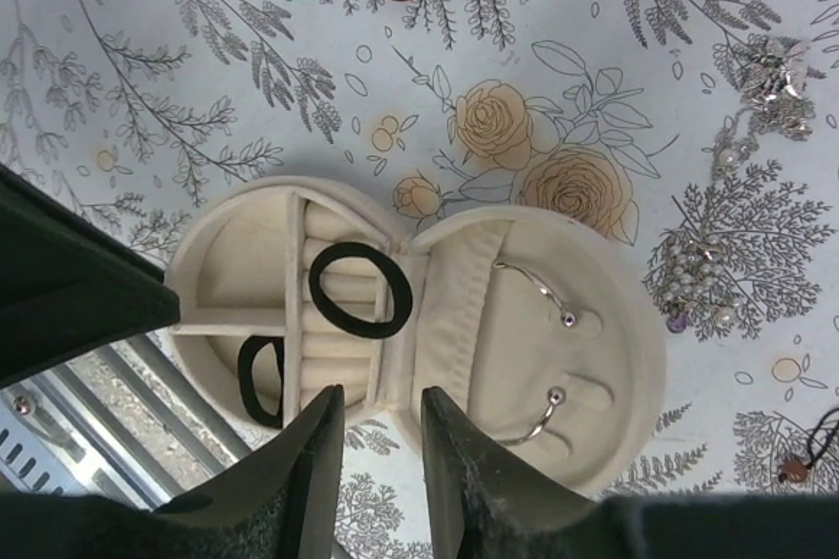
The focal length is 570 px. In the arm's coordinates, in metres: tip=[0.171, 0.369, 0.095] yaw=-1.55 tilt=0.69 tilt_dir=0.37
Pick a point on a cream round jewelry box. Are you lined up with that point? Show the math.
Cream round jewelry box: pixel (490, 336)
Going straight down, the gripper lands at: (425, 345)
Offset right in the picture ≈ 0.023 m
Offset up in the picture ≈ 0.007 m
Picture right, in the arm's axes = (cos(yaw), sin(yaw)) = (cos(-1.55), sin(-1.55)) = (0.021, -1.000)
Picture up, in the arm's axes = (-sin(yaw), cos(yaw)) = (1.000, 0.021)
Move = offset right × picture right + offset up × picture up = 0.023 × (0.021, -1.000) + 0.007 × (1.000, 0.021) = (0.007, -0.023) m
New position = tip + move = (0.171, 0.369) + (0.007, -0.023) = (0.178, 0.346) m
Distance to move = √(0.007² + (-0.023)²) = 0.024 m
Lined up (within 0.02 m)? 0.024 ≥ 0.02, so no
